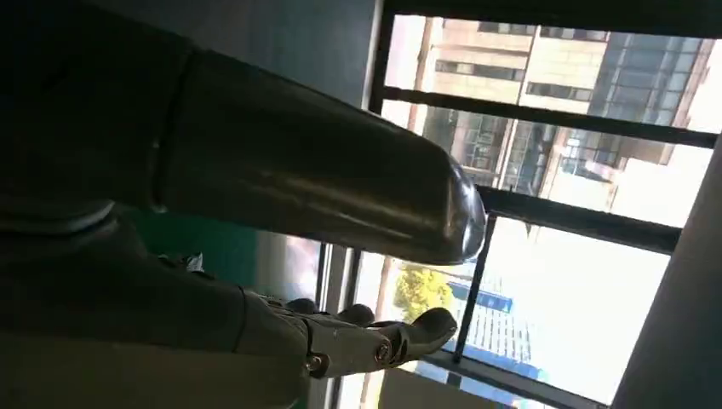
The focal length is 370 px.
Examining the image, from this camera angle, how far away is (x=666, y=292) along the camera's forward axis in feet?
4.667

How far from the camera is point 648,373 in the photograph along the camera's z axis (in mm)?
1489

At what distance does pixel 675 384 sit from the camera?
1.450 meters

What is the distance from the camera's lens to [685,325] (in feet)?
4.621

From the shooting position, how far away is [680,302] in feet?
4.613

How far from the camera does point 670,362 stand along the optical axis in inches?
57.02
